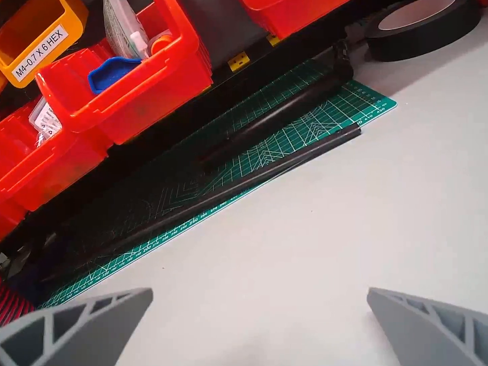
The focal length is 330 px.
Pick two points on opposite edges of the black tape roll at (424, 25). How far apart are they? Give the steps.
Actual size ≈ 10.9 cm
Edge pixels: (367, 44), (481, 6)
Apparent size = √((481 - 367)² + (44 - 6)²) = 120 px
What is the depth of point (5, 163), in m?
0.245
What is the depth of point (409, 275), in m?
0.131
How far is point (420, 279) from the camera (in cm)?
12.7
